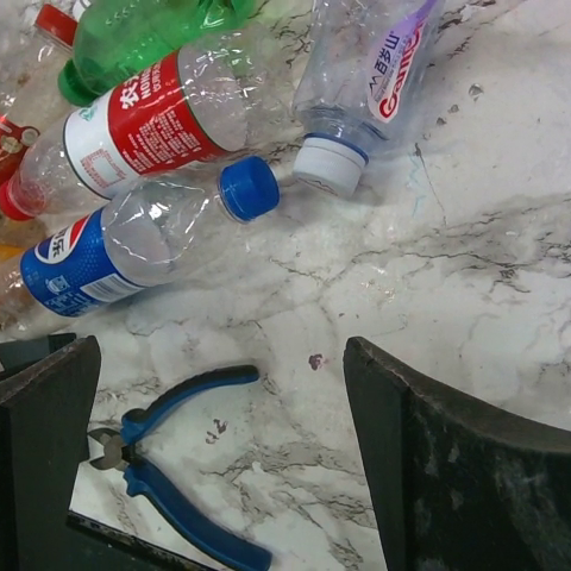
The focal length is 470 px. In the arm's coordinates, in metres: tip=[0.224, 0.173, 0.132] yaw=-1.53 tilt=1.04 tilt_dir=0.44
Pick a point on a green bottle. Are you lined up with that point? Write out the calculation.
Green bottle: at (124, 36)
Where the gripper would land, going straight down: (351, 334)
Error right in the picture ≈ -0.105 m
Error up in the picture ≈ 0.170 m
Picture right, in the arm's axes = (cos(yaw), sin(yaw)) = (cos(-1.53), sin(-1.53)) = (0.041, -0.999)
Picture up, in the arm's axes = (-sin(yaw), cos(yaw)) = (0.999, 0.041)
Move = error right × picture right + error up × picture up = -0.105 × (0.041, -0.999) + 0.170 × (0.999, 0.041) = (0.166, 0.112) m
Goal = tip + move = (0.224, 0.173) + (0.166, 0.112) = (0.390, 0.285) m
Length of the move = √(0.166² + 0.112²) = 0.200 m
Lined up (within 0.02 m)? 0.200 ≥ 0.02, so no
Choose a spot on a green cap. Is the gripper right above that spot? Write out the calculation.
Green cap: at (80, 95)
Where the gripper would land, going straight down: (351, 334)
Error right in the picture ≈ -0.182 m
Error up in the picture ≈ 0.169 m
Picture right, in the arm's axes = (cos(yaw), sin(yaw)) = (cos(-1.53), sin(-1.53)) = (0.041, -0.999)
Picture up, in the arm's axes = (-sin(yaw), cos(yaw)) = (0.999, 0.041)
Move = error right × picture right + error up × picture up = -0.182 × (0.041, -0.999) + 0.169 × (0.999, 0.041) = (0.161, 0.189) m
Goal = tip + move = (0.224, 0.173) + (0.161, 0.189) = (0.385, 0.362) m
Length of the move = √(0.161² + 0.189²) = 0.248 m
Lined up (within 0.02 m)? 0.248 ≥ 0.02, so no
